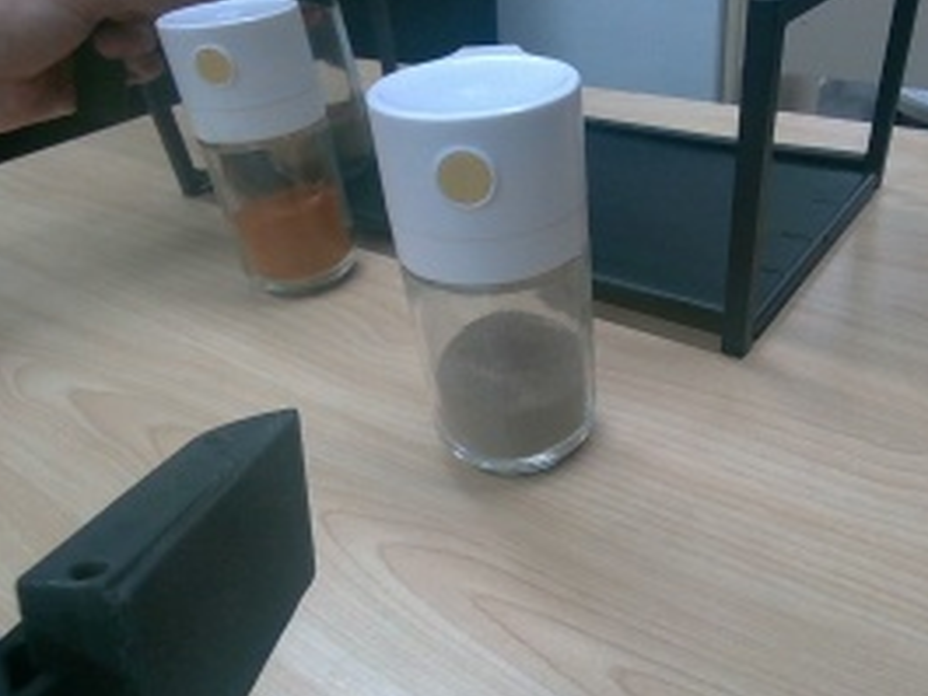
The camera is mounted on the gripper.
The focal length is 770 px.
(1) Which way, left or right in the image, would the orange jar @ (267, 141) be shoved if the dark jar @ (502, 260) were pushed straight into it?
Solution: left
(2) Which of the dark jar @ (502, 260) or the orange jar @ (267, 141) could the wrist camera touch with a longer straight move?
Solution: the orange jar
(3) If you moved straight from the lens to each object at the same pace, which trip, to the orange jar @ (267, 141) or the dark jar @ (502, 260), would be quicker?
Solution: the dark jar
